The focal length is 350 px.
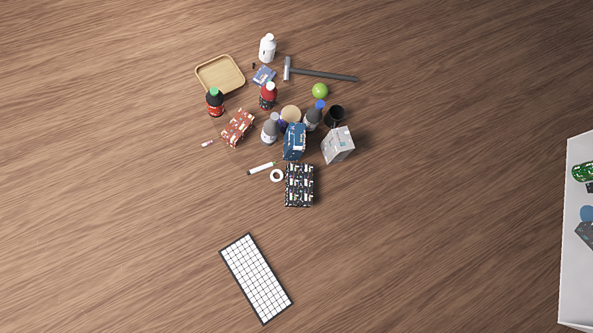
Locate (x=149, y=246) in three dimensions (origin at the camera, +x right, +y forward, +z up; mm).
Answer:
(-507, 1217, -278)

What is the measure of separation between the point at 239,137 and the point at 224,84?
267 millimetres

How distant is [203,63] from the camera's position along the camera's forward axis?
141.2 cm

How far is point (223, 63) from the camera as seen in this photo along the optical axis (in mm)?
1450

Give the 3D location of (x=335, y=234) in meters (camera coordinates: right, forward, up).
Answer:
(0.151, 1.347, -0.260)

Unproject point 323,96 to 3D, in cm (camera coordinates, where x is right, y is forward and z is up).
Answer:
(11.1, 145.1, 28.8)

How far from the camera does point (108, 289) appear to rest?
3.805 ft

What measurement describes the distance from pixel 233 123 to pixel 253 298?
63.0 cm

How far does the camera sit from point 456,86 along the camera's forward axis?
1.638 meters

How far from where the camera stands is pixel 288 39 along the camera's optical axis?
154.1cm

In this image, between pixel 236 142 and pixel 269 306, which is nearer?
pixel 269 306

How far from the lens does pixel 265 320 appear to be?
3.956 ft

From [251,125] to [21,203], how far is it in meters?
0.821

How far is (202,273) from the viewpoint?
1.225 m

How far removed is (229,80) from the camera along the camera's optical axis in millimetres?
1434

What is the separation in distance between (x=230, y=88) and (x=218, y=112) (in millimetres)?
140

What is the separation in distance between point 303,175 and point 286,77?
1.417 ft

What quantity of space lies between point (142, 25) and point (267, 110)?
61.5cm

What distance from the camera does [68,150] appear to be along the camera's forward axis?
1253mm

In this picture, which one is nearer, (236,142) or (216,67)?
(236,142)
